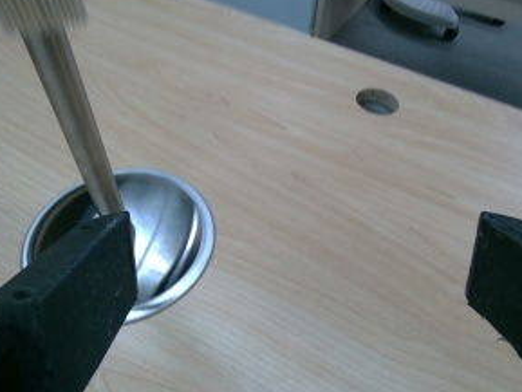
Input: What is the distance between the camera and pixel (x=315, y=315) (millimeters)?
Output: Depth: 279 mm.
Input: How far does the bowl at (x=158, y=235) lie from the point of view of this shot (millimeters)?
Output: I'd estimate 314 mm.
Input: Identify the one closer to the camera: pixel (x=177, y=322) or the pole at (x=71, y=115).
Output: Looks like the pole at (x=71, y=115).
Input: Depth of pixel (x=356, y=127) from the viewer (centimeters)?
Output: Pixel (x=356, y=127) sits about 41.5 cm away.
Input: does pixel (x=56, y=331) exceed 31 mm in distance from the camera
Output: Yes.
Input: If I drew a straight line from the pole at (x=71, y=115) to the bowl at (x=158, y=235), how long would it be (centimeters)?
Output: It's about 12.6 cm.
